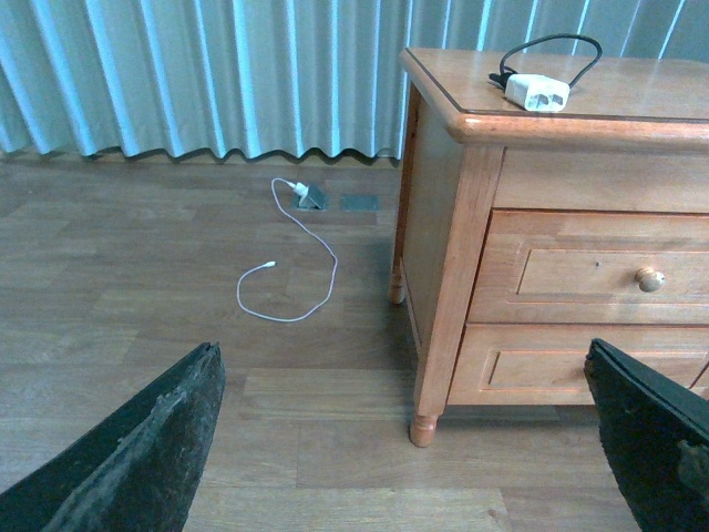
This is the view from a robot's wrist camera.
What is the depth value of the point at (250, 268)? (Unit: cm)
111 centimetres
The point at (30, 386) and the point at (542, 498): which one is nearer to the camera?
the point at (542, 498)
The point at (474, 24) or the point at (548, 298): which one is farther away from the camera?
the point at (474, 24)
How far does the point at (346, 34) lie from the point of view of this shot? (Unit: cm)
148 centimetres
Tell me the distance from the viewpoint to the point at (18, 177). (Unit: cm)
155 centimetres
